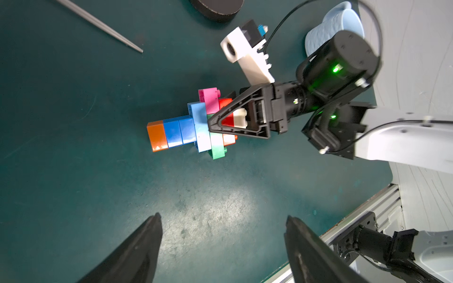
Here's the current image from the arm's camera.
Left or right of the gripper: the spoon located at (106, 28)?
Left, that's it.
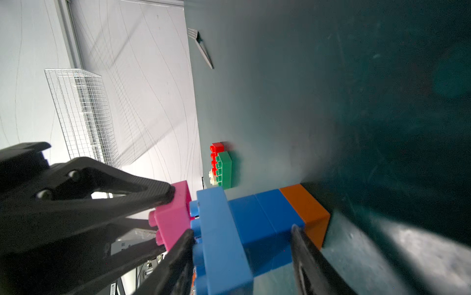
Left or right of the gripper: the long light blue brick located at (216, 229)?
Left, that's it.
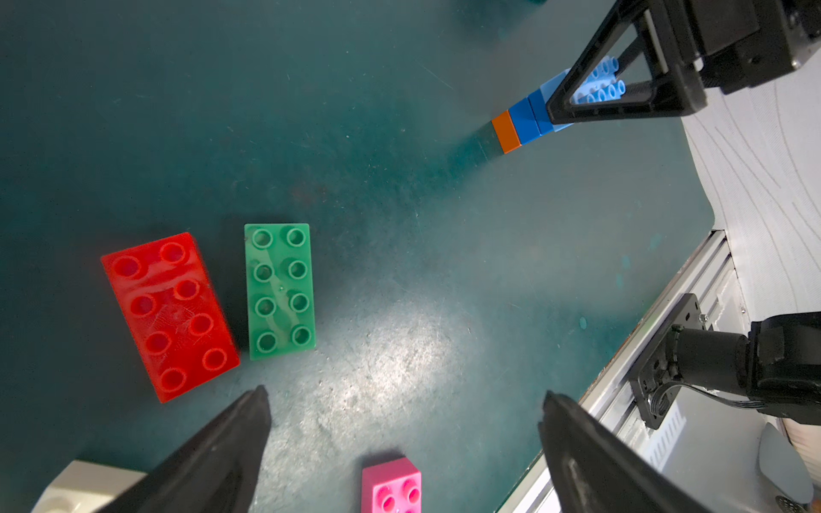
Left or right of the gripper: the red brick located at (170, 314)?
Left, that's it.
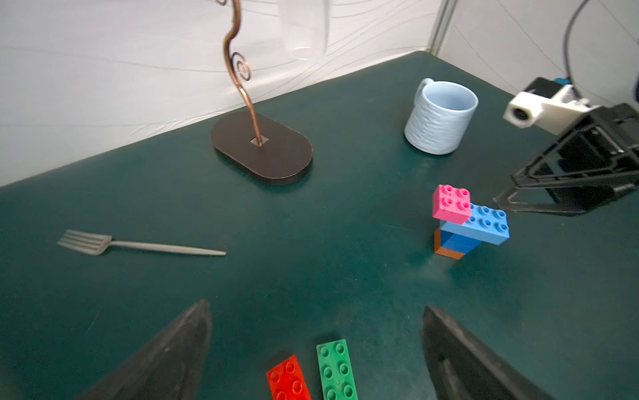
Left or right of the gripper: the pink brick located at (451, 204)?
Right, that's it.
